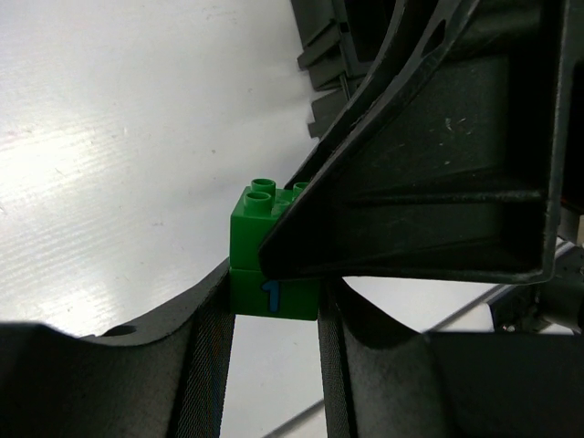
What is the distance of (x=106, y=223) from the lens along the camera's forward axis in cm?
27.9

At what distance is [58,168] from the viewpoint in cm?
26.2

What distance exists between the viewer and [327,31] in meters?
0.264

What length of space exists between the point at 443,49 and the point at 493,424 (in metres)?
0.075

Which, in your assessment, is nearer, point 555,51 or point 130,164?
point 555,51

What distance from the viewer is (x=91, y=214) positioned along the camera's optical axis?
0.900ft

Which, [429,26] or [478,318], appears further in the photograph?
[478,318]

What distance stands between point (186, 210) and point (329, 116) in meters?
0.144

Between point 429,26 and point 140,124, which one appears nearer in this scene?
point 429,26

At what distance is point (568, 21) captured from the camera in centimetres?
6.8

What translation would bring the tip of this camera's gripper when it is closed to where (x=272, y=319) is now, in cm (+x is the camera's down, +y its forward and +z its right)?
(7.7, 19.6, -1.2)

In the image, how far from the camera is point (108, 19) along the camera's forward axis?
26.5cm

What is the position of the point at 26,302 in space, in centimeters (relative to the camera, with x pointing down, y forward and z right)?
(6.1, 26.3, -19.8)

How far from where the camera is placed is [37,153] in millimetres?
257

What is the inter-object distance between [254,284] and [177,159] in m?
0.201

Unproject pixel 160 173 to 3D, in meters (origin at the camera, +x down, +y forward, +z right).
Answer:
(-0.039, 0.291, -0.106)

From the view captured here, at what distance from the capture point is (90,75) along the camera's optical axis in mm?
264

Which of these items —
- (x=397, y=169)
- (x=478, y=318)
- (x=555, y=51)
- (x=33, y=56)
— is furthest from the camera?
(x=478, y=318)

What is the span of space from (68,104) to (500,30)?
284 mm

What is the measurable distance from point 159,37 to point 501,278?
293mm

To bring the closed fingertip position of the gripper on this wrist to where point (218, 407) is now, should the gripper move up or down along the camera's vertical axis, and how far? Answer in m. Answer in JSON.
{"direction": "down", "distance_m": 0.041}

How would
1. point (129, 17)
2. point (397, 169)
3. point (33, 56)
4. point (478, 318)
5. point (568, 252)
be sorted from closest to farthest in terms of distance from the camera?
point (397, 169), point (33, 56), point (129, 17), point (478, 318), point (568, 252)

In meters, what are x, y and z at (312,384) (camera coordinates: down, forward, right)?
(0.171, 0.372, 0.023)

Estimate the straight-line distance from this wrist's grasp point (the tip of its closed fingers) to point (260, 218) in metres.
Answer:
0.039

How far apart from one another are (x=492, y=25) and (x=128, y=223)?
0.276 m

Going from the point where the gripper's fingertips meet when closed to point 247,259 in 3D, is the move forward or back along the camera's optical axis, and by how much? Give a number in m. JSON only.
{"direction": "back", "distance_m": 0.027}

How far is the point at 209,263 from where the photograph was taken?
0.315m
